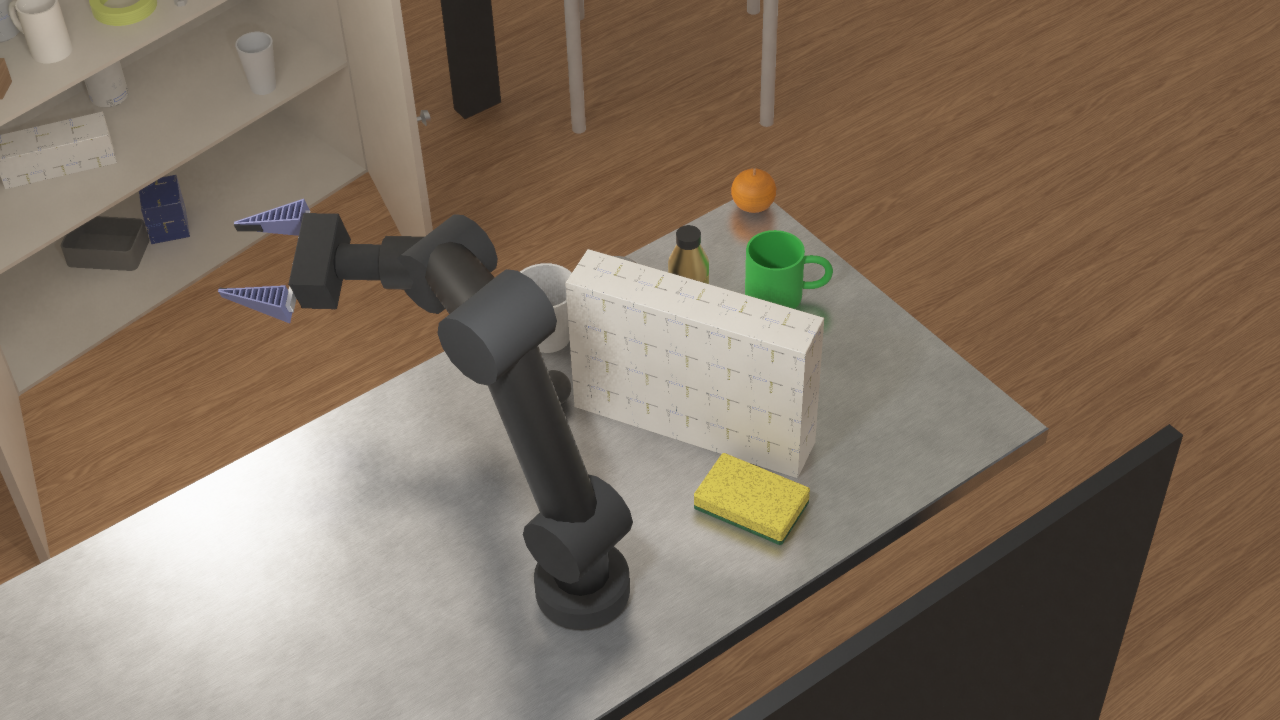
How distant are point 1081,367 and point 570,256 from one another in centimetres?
95.7

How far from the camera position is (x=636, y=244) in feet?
11.268

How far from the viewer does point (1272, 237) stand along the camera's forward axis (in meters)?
3.408

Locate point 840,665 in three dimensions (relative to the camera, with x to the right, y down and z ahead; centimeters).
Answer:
(19.6, 29.8, 177.2)

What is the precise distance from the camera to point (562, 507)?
6.115 feet

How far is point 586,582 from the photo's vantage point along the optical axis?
1939mm

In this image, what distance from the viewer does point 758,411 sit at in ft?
6.726

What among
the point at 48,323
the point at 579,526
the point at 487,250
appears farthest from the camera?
the point at 48,323

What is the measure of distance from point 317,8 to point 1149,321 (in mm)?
1625

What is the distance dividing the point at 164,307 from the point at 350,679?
158.9cm

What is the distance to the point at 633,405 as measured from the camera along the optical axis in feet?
7.014

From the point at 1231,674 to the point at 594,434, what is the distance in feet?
3.889

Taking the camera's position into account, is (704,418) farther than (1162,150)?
No

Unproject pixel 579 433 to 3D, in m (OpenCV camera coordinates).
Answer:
(-0.072, 0.087, 2.160)

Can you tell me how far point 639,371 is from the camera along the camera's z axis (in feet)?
6.856

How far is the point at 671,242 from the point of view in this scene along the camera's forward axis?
2384mm

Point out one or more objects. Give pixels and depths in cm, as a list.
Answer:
- mug (780, 268): 223.4 cm

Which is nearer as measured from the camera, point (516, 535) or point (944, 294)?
point (516, 535)
